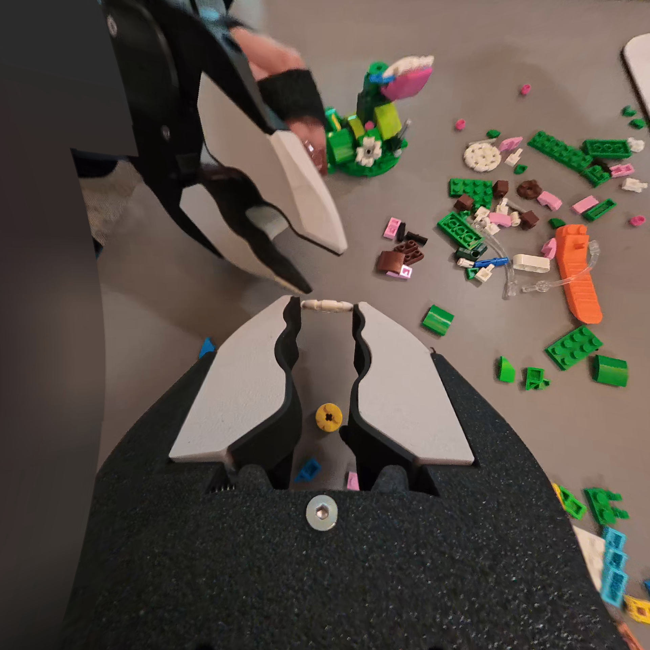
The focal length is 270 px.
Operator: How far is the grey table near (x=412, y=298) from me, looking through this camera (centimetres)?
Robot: The grey table near (x=412, y=298) sits about 19.3 centimetres away.
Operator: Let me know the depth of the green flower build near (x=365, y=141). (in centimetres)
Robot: It's roughly 20.1 centimetres from the lens.
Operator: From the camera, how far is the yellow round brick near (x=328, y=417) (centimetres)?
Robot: Roughly 16.5 centimetres.
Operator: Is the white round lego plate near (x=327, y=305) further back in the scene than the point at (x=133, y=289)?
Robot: no
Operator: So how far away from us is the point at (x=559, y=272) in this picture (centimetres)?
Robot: Around 19.5 centimetres.
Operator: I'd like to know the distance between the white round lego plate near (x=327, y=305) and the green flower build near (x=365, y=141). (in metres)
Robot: Around 0.144 metres.
